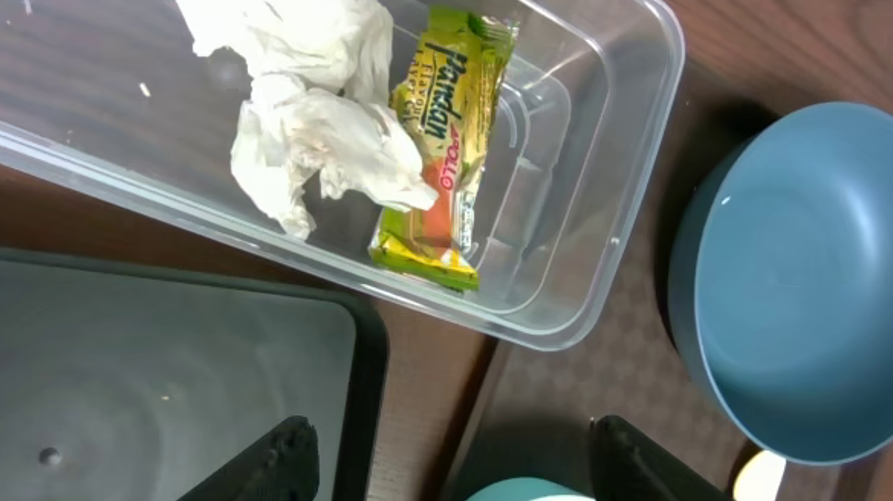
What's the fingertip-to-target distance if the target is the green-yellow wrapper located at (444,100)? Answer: approximately 17.2cm
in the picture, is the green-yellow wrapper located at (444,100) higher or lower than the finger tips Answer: higher
